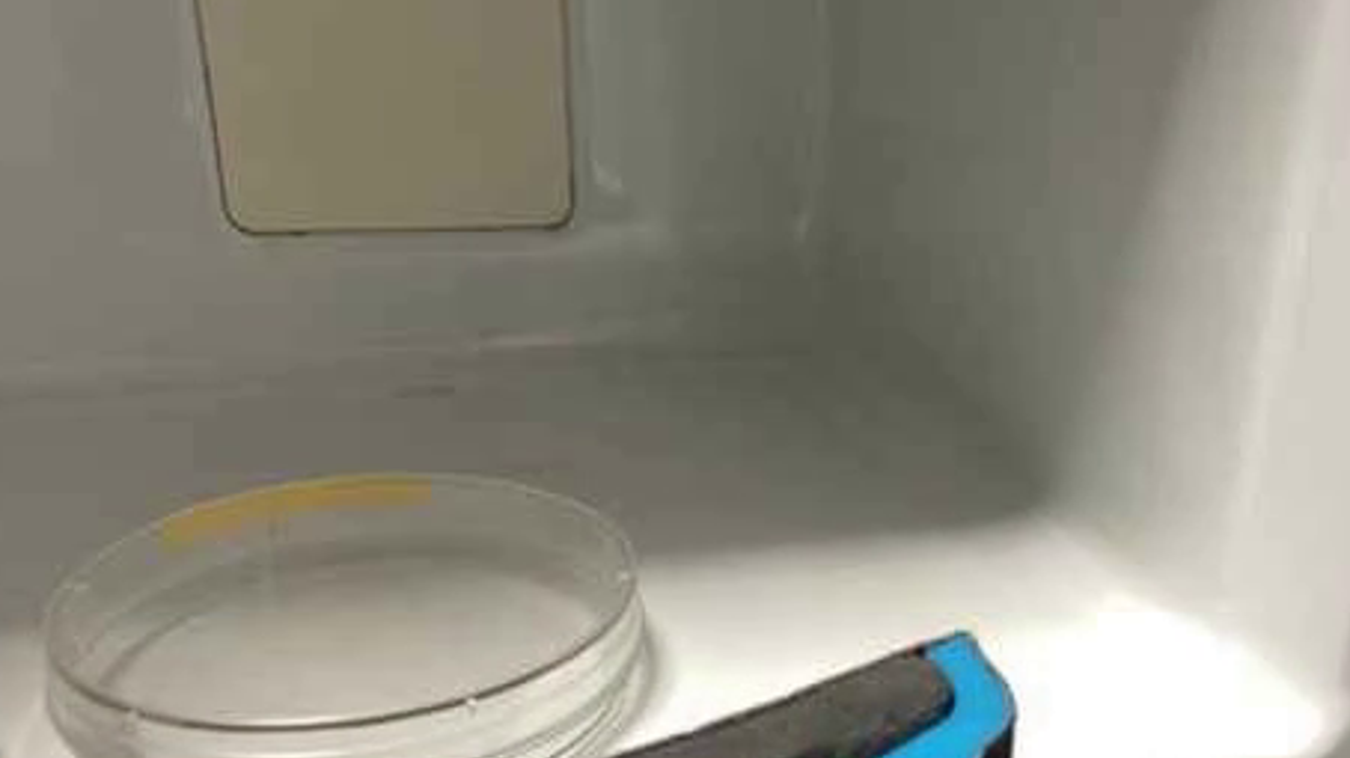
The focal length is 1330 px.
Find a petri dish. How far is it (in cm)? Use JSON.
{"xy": [325, 658], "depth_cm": 24.8}
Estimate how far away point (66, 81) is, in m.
0.391
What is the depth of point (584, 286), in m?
0.462
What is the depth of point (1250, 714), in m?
0.242
